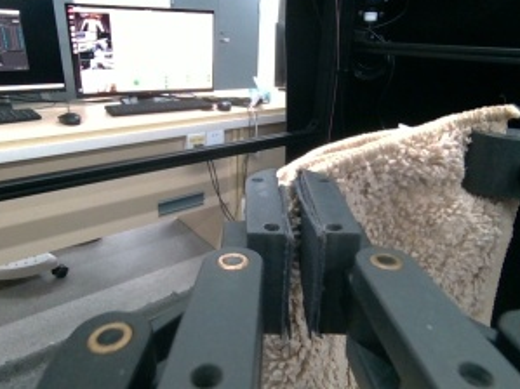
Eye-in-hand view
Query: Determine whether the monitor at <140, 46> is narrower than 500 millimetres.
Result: Yes
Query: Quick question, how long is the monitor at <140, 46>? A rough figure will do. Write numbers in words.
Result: Six hundred thirteen millimetres
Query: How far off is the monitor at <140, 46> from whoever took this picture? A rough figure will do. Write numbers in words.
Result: One thousand five hundred seventy-eight millimetres
